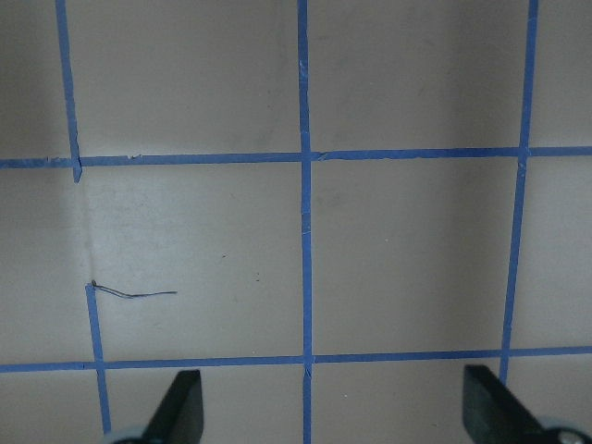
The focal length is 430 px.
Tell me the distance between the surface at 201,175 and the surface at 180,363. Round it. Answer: 23 cm
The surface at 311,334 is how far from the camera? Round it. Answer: 51 cm
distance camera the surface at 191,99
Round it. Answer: 45 cm
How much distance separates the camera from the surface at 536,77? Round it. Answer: 45 cm
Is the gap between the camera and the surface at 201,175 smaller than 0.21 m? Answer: no
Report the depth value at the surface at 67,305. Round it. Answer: 49 cm
